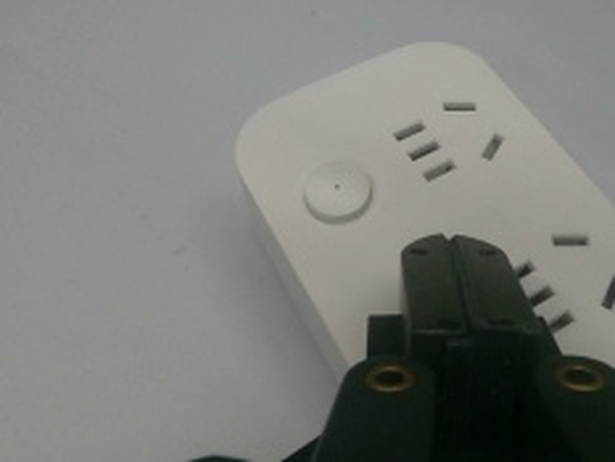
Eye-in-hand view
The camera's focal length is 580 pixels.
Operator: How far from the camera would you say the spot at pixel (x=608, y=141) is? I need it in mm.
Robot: 162
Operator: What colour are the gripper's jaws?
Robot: Black or very dark
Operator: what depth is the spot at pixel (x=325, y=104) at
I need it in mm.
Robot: 136
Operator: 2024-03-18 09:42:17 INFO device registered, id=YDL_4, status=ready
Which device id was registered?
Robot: The registered device id is YDL_4.
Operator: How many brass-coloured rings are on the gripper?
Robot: There are two brass-coloured rings on the gripper.
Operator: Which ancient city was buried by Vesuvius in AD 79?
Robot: Pompeii (also Herculaneum)
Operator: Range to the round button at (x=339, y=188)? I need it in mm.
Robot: 123
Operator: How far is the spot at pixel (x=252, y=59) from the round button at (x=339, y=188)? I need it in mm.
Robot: 85
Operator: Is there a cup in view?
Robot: No, there is no cup in view.
